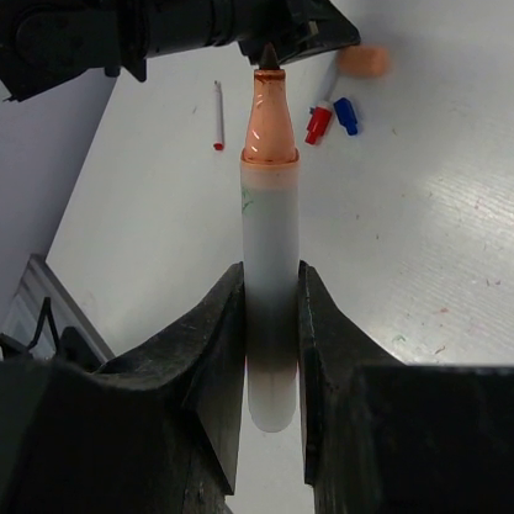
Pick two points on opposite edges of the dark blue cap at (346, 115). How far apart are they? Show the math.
Real size ≈ 3.5 cm
Endpoints: (340, 98), (353, 134)
Apparent size = √((353 - 340)² + (134 - 98)²) = 38 px
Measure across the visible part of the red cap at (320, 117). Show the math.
Real size ≈ 4.0 cm
Endpoints: (309, 144), (327, 103)
Apparent size = √((327 - 309)² + (144 - 103)²) = 45 px
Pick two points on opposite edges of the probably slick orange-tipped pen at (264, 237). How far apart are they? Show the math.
Real size ≈ 1.4 cm
Endpoints: (243, 237), (298, 237)
Apparent size = 298 - 243 = 55 px
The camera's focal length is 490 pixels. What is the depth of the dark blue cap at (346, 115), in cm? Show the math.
Depth = focal length × real size / apparent size = 490 × 3.5 / 38 = 45.1 cm
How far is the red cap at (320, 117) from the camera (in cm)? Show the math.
Depth = focal length × real size / apparent size = 490 × 4.0 / 45 = 43.6 cm
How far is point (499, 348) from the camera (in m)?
0.312
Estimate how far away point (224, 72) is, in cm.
55.9
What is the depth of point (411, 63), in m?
0.399
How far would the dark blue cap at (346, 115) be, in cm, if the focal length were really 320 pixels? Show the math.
Depth = focal length × real size / apparent size = 320 × 3.5 / 38 = 29.5 cm
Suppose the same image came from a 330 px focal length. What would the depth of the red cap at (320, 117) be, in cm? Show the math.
Depth = focal length × real size / apparent size = 330 × 4.0 / 45 = 29.3 cm
